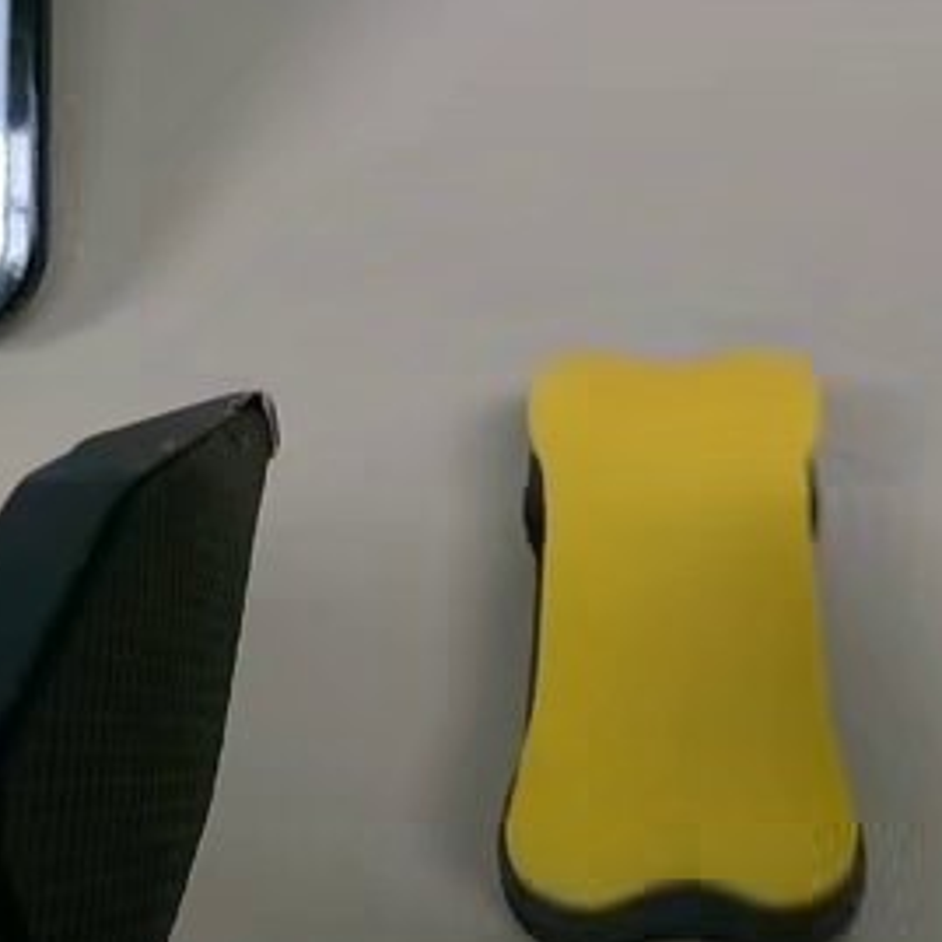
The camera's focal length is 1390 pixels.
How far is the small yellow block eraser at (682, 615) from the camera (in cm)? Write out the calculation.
Real size ≈ 6.9 cm
Opposite edges: (682, 362), (682, 940)
Apparent size = 940 - 362 = 578 px
Depth = focal length · real size / apparent size = 1390 · 6.9 / 578 = 16.6 cm
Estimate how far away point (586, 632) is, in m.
0.160
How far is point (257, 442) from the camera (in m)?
0.101
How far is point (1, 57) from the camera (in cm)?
20.4
